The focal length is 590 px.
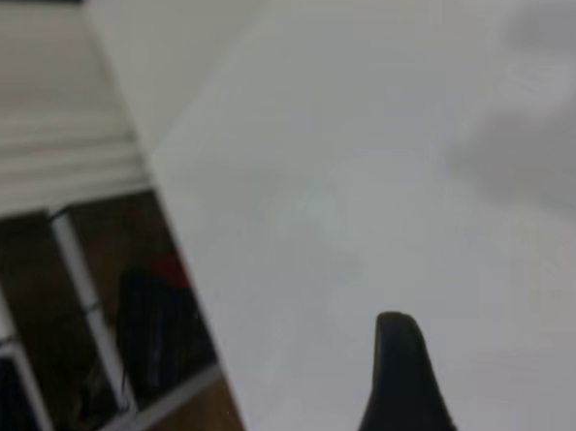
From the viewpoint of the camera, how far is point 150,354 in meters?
1.889

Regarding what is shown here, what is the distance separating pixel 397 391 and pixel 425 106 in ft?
1.193

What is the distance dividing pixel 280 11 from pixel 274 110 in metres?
0.078

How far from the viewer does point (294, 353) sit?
54.0 cm

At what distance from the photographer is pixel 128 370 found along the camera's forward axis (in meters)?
1.961

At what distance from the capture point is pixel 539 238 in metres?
0.412

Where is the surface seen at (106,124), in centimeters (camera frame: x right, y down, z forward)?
(-17.8, -9.0, 58.9)

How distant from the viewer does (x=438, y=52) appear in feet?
1.371

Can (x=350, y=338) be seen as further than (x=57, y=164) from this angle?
No

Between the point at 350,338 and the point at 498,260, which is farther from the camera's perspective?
the point at 350,338

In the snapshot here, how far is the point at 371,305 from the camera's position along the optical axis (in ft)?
1.607

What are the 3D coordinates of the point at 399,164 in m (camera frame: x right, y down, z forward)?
(0.084, -0.039, 0.451)

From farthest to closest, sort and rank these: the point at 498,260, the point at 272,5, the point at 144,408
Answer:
1. the point at 144,408
2. the point at 272,5
3. the point at 498,260

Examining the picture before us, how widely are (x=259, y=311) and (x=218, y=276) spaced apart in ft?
0.172

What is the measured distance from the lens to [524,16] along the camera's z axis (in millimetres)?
386

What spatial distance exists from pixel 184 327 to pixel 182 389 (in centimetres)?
20.7

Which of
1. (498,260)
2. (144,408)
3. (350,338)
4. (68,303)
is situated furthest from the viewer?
(68,303)

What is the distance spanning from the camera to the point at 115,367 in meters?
1.937

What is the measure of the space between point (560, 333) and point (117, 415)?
1.780 metres

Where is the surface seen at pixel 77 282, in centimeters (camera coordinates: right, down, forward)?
(-66.9, 21.3, 191.0)

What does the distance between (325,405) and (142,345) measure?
4.841 feet

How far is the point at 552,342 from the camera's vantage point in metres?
0.424

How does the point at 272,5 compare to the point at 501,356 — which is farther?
the point at 272,5
